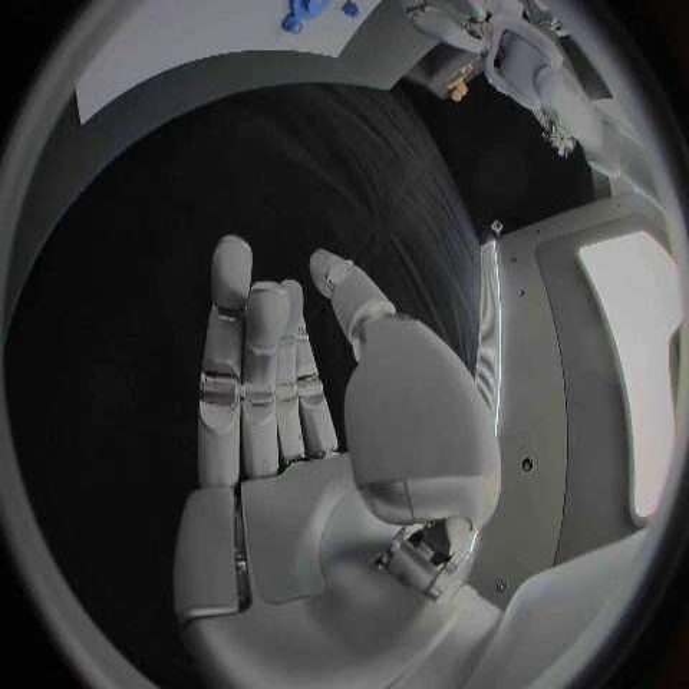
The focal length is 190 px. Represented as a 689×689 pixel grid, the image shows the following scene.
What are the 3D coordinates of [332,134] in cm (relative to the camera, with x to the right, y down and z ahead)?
(-3.4, -84.4, 76.0)

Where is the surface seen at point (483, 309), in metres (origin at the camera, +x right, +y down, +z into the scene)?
(1.605, -0.305, 1.805)

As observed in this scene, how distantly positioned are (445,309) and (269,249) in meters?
1.194

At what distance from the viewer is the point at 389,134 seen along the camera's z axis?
3.509 feet

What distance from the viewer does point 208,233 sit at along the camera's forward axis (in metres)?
0.450

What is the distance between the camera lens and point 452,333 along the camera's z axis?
4.224 ft

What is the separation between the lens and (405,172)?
1124 millimetres

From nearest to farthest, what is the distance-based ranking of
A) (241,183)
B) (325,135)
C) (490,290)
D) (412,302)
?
(241,183) < (325,135) < (412,302) < (490,290)

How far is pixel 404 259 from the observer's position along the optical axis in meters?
0.996

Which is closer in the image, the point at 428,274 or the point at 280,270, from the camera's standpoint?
the point at 280,270

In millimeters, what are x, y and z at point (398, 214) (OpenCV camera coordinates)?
(345, -602, 1007)

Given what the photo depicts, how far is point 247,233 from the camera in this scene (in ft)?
1.726

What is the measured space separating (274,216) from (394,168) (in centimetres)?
92.6

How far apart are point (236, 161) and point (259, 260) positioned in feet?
1.040

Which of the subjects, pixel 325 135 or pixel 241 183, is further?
pixel 325 135

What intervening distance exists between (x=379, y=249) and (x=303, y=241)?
408 mm

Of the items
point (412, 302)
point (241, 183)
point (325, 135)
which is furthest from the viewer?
point (412, 302)

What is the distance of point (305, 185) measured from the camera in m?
0.662

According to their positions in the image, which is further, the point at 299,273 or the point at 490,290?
the point at 490,290

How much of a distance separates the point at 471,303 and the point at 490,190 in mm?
1358

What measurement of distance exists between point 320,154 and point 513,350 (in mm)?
2044

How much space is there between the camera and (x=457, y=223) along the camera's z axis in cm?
163.9

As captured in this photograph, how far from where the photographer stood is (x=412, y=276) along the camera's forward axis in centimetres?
103.1
